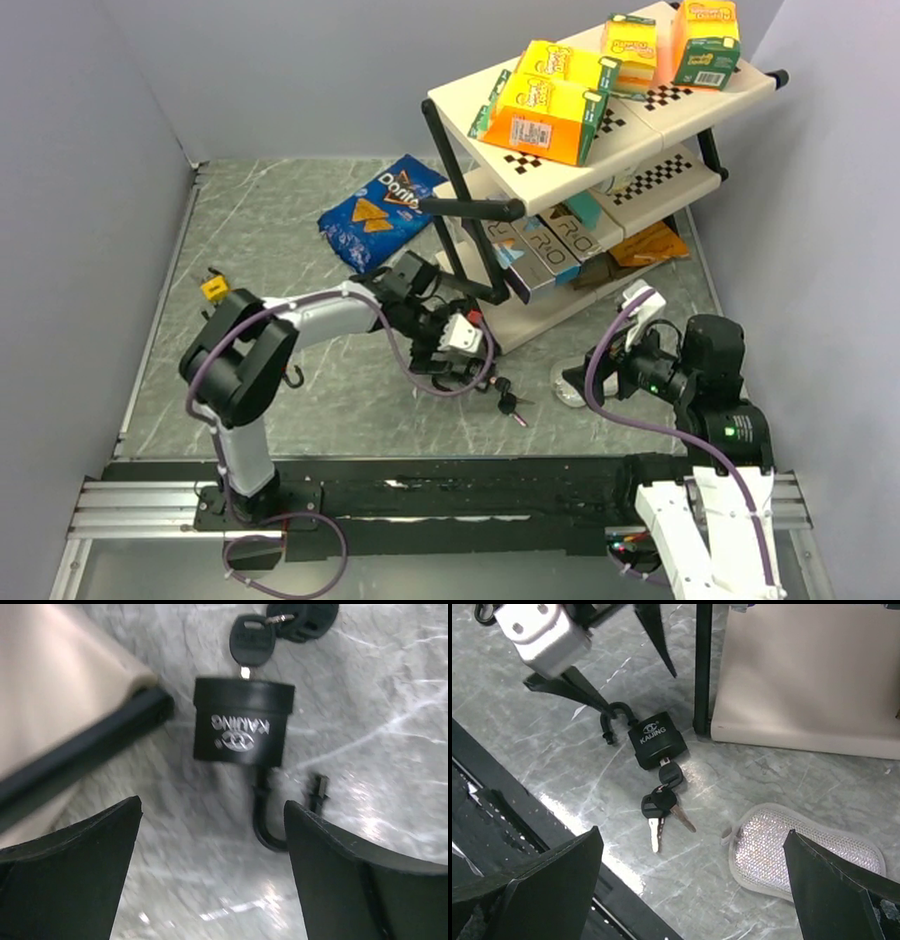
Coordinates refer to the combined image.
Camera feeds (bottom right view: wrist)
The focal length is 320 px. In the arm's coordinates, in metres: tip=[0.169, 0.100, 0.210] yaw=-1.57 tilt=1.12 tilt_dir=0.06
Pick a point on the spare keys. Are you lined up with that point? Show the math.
Spare keys: pixel (658, 815)
Going straight down, the gripper lands at: (725, 863)
Offset right in the image ≈ -0.073 m
Offset up in the image ≈ 0.052 m
Image right, in the arm's axes = (cos(yaw), sin(yaw)) = (cos(-1.57), sin(-1.57)) = (0.001, -1.000)
Image up, in the arm's axes = (-sin(yaw), cos(yaw)) = (1.000, 0.001)
Move = offset right · image right + offset up · image up = -0.073 · (0.001, -1.000) + 0.052 · (1.000, 0.001) = (0.052, 0.073) m
Goal = tip + move = (0.169, 0.100) + (0.052, 0.073) = (0.221, 0.173) m
Distance to move = √(0.052² + 0.073²) = 0.090 m
Lined up (within 0.02 m)? 0.090 ≥ 0.02, so no
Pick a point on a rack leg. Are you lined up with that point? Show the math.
Rack leg: pixel (702, 671)
Going straight down, the gripper lands at: (725, 863)
Offset right in the image ≈ -0.016 m
Offset up in the image ≈ 0.192 m
Image right, in the arm's axes = (cos(yaw), sin(yaw)) = (cos(-1.57), sin(-1.57)) = (0.001, -1.000)
Image up, in the arm's axes = (-sin(yaw), cos(yaw)) = (1.000, 0.001)
Move = offset right · image right + offset up · image up = -0.016 · (0.001, -1.000) + 0.192 · (1.000, 0.001) = (0.192, 0.016) m
Goal = tip + move = (0.169, 0.100) + (0.192, 0.016) = (0.361, 0.116) m
Distance to move = √(0.192² + 0.016²) = 0.193 m
Lined up (within 0.02 m)? 0.193 ≥ 0.02, so no
